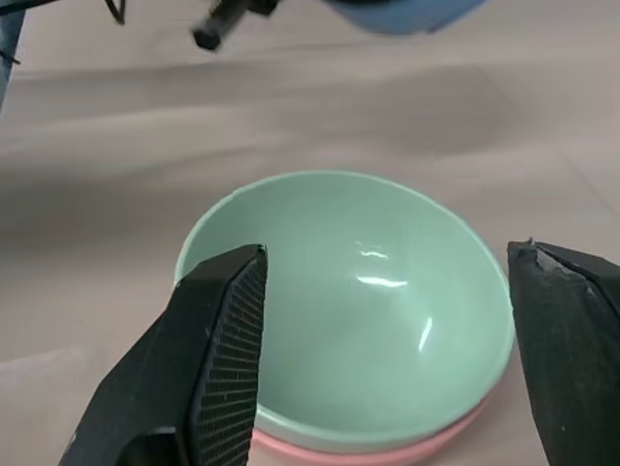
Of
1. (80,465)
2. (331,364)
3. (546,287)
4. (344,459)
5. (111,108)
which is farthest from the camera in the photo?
(111,108)

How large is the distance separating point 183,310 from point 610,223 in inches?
13.70

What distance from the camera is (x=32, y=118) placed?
40.2cm

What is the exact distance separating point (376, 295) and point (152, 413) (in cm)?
22.1

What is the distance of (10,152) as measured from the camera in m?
0.374

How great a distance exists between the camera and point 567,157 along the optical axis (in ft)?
1.308

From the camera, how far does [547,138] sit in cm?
41.5

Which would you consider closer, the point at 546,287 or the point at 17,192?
the point at 546,287

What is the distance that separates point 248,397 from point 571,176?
1.193 ft

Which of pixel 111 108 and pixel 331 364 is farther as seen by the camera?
pixel 111 108

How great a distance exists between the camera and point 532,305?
0.092 m

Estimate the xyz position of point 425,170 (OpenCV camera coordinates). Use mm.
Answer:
(79, -43, 374)

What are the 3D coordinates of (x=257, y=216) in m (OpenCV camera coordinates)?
(-0.024, -0.008, 0.258)

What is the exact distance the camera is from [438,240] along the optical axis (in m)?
0.262

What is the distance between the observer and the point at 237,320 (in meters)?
0.080

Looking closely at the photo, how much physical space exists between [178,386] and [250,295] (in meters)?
0.026

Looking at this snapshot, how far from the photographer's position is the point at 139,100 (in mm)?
424

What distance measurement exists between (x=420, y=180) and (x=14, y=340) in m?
0.251

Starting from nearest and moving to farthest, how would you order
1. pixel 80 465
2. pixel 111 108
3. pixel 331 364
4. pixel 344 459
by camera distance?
pixel 80 465 < pixel 344 459 < pixel 331 364 < pixel 111 108

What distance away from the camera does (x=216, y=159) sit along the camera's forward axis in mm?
379

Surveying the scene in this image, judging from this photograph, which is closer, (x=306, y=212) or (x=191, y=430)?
(x=191, y=430)

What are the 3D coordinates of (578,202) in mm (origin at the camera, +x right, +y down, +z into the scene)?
(182, -20, 364)

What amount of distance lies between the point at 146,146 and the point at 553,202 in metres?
0.280
